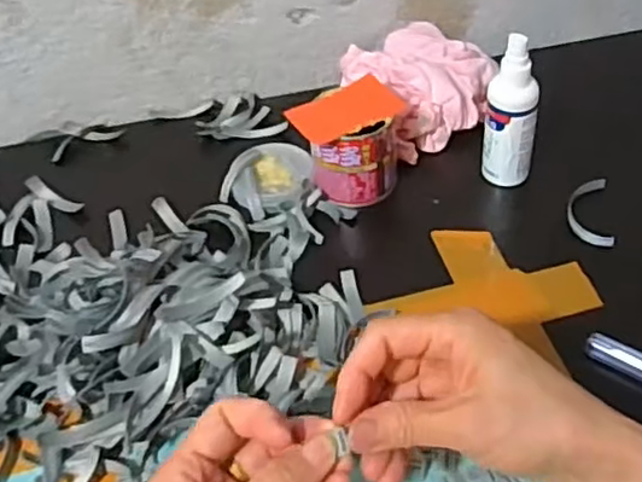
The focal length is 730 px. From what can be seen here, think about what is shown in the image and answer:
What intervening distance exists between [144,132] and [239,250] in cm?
18.8

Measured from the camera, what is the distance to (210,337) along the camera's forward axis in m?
0.47

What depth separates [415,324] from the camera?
0.35 meters

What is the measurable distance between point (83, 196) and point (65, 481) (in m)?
0.24

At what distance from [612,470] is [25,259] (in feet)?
1.39

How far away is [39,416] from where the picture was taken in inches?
18.79

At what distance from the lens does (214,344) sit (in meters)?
0.47

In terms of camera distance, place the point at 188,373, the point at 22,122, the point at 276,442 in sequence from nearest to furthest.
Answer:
the point at 276,442, the point at 188,373, the point at 22,122

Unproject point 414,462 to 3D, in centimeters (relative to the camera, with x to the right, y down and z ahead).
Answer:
(5.6, 12.4, 42.8)

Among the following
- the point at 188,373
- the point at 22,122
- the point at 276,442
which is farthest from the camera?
the point at 22,122

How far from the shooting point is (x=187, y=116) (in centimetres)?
67.8

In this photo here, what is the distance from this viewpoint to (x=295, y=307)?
19.84 inches

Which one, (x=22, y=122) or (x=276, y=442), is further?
(x=22, y=122)

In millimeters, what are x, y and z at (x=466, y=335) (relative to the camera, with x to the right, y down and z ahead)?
(69, 44, 345)

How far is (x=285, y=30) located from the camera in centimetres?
65.0

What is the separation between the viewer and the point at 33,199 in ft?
2.00

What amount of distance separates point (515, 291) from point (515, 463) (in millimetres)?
200

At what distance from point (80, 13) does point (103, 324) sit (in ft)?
0.90

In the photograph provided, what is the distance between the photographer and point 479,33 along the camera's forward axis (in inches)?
27.07

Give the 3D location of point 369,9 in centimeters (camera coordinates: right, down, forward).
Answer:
(4.5, -20.9, 64.8)

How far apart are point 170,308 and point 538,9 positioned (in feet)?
1.52
